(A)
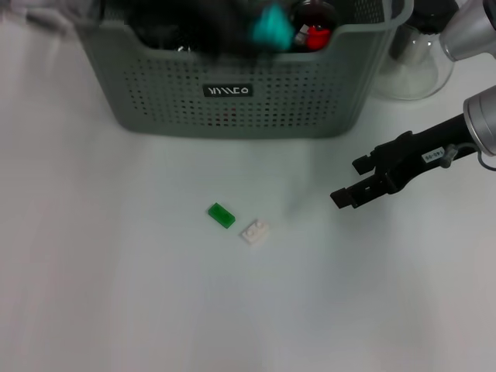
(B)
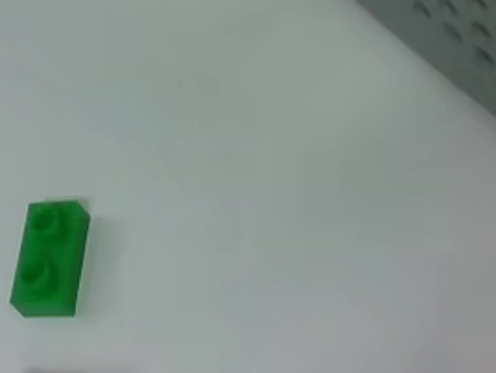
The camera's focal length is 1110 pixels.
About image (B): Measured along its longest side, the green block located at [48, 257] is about 3.3 centimeters.
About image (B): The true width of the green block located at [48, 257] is 1.9 centimeters.
